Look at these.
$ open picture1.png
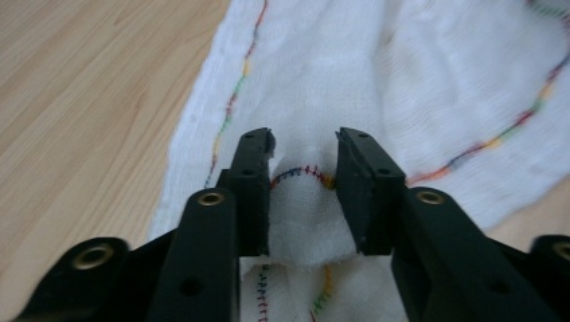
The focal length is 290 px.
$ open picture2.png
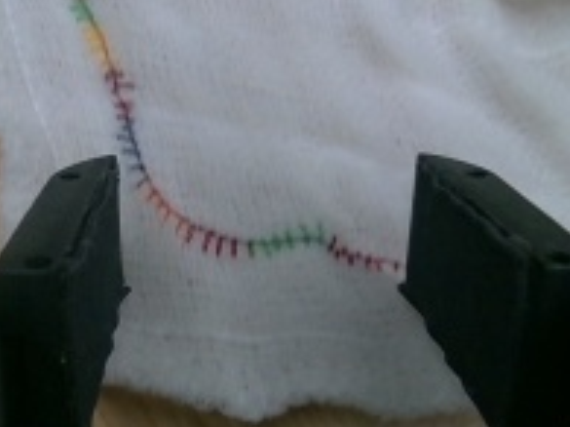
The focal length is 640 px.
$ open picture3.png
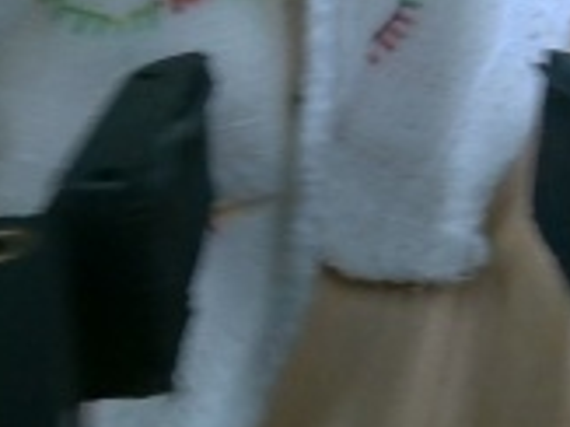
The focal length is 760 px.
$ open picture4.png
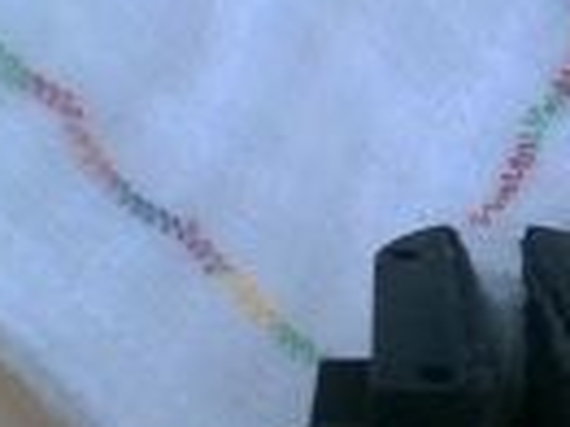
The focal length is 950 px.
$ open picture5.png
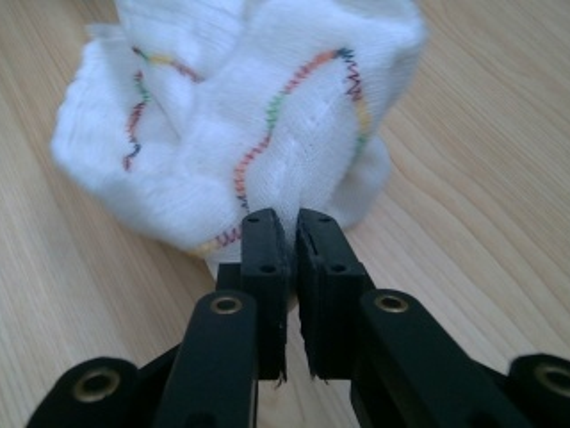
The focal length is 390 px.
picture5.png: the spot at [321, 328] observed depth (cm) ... 7.8
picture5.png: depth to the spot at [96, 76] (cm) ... 16.7
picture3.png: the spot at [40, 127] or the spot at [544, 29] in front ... spot at [40, 127]
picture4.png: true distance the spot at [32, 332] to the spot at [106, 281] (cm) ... 1.3
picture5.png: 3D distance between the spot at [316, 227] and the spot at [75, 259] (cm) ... 9.9
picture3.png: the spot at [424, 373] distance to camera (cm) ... 11.3
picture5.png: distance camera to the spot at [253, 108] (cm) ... 12.5
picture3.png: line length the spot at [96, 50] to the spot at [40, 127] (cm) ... 1.2
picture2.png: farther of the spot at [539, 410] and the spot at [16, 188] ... spot at [16, 188]
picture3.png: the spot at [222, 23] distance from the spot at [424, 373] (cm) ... 5.8
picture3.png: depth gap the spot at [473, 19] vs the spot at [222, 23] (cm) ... 2.9
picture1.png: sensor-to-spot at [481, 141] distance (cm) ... 13.3
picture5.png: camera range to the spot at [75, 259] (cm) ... 14.1
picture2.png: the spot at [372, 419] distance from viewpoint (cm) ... 11.5
